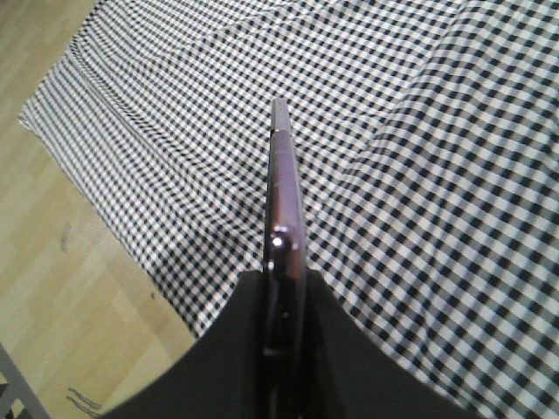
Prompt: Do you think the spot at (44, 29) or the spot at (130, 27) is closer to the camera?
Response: the spot at (130, 27)

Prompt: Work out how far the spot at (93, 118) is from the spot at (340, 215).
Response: 73 centimeters

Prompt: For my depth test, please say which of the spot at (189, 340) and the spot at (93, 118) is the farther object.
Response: the spot at (189, 340)

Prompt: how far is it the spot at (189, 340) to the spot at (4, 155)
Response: 162 centimeters

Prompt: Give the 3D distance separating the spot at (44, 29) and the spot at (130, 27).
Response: 188 centimeters

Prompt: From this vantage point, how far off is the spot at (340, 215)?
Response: 54 centimeters

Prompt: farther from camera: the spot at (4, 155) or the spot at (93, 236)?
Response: the spot at (4, 155)

